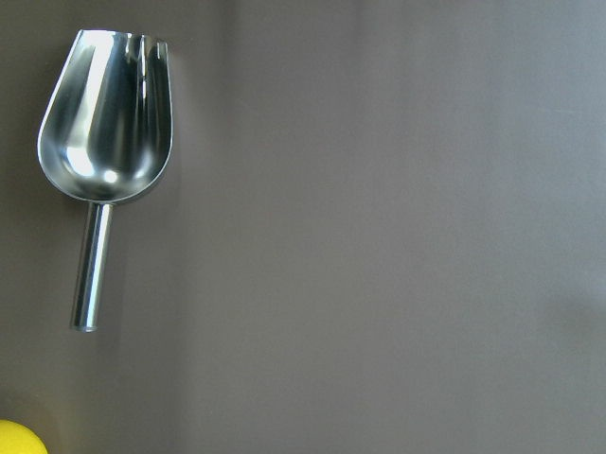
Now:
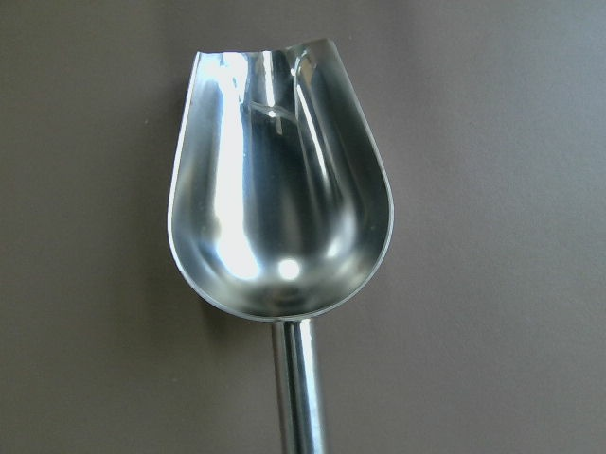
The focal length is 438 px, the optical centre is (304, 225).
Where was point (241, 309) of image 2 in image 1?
[72, 191]
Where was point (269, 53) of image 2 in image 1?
[130, 36]
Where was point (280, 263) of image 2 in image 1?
[106, 171]
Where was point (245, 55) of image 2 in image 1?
[115, 34]
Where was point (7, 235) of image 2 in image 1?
out of view
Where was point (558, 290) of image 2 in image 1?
[278, 224]
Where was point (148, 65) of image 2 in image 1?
[53, 24]
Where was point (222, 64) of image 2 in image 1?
[96, 39]
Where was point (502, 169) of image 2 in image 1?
[265, 146]
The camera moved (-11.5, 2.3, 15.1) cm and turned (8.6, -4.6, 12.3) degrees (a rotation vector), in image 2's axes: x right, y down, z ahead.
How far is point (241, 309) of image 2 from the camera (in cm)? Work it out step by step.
In image 1: (72, 191)
Lens distortion: small
Without the rotation = (72, 191) rotated by (-8.6, 4.6, -12.3) degrees = (119, 302)
Shift in x = 119 - 241 = -122 px
Pixels from centre = 119 - 304 = -185 px
Depth = (focal length * move right - pixels from centre * move ahead) / shift = (438 * (-11.5) - (-185) * 15.1) / (-122) = (-5037 - (-2793.5)) / (-122) = -2243.5 / (-122) = 18.4 cm
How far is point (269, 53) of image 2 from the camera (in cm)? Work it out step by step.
In image 1: (130, 36)
Lens distortion: small
Without the rotation = (130, 36) rotated by (-8.6, 4.6, -12.3) degrees = (149, 148)
Shift in x = 149 - 269 = -120 px
Pixels from centre = 149 - 304 = -155 px
Depth = (focal length * move right - pixels from centre * move ahead) / shift = (438 * (-11.5) - (-155) * 15.1) / (-120) = (-5037 - (-2340.5)) / (-120) = -2696.5 / (-120) = 22.5 cm
